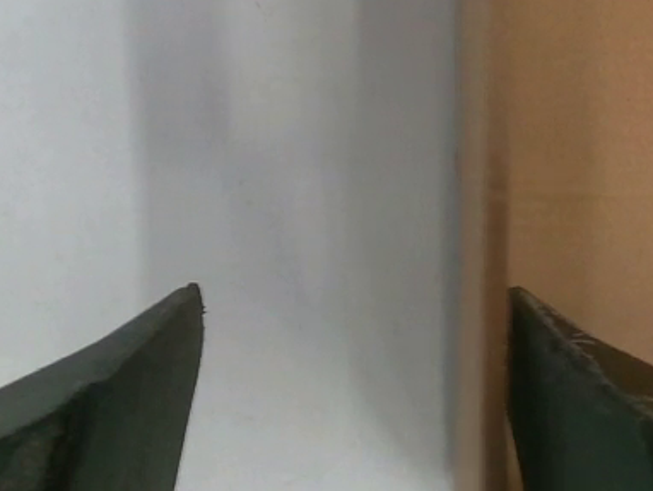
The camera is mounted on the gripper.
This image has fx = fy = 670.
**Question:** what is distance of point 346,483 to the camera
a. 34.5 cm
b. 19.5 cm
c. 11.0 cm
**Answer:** b

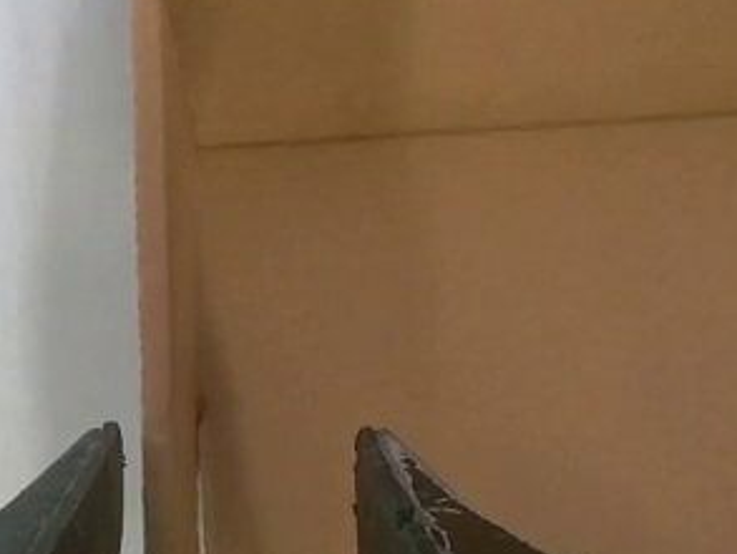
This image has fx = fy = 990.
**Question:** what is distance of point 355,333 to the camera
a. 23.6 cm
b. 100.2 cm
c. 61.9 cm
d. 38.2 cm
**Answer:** a

